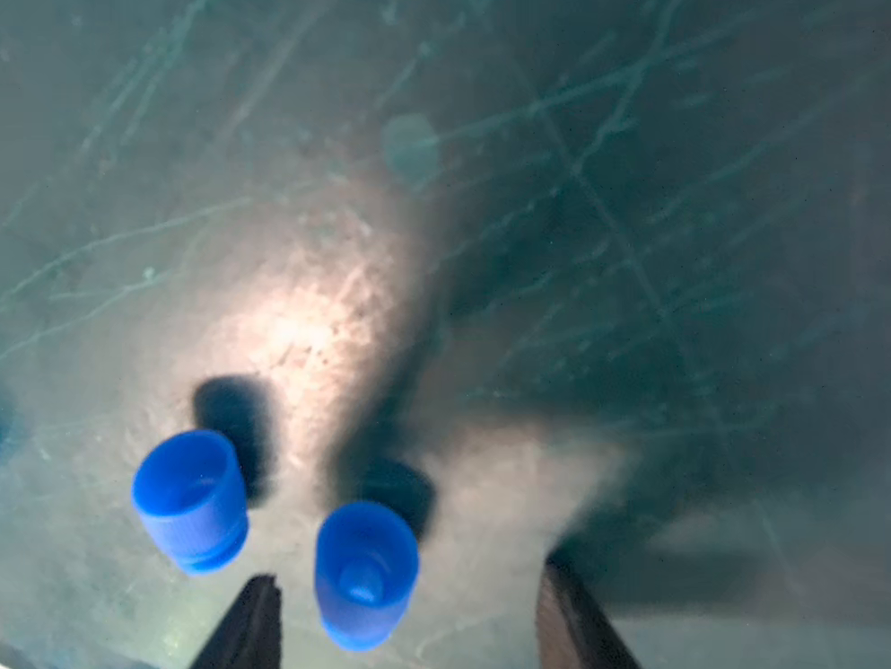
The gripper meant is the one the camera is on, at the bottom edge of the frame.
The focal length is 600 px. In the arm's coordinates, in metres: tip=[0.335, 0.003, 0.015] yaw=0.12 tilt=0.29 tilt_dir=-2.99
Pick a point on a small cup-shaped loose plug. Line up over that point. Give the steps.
Small cup-shaped loose plug: at (365, 576)
Spot straight below the gripper: (401, 615)
Gap right in the picture: about -0.005 m
Gap up in the picture: about 0.012 m
Picture right, in the arm's axes = (cos(yaw), sin(yaw)) = (cos(0.12), sin(0.12)) = (0.993, 0.120)
Picture up, in the arm's axes = (-sin(yaw), cos(yaw)) = (-0.120, 0.993)
Move = gap right * picture right + gap up * picture up = -0.005 * (0.993, 0.120) + 0.012 * (-0.120, 0.993) = (-0.006, 0.011) m
New position = tip + move = (0.335, 0.003) + (-0.006, 0.011) = (0.329, 0.014) m
Length of the move = sqrt((-0.006)^2 + 0.011^2) = 0.013 m
Lined up before the move (within 0.02 m)? 0.013 < 0.02, so yes
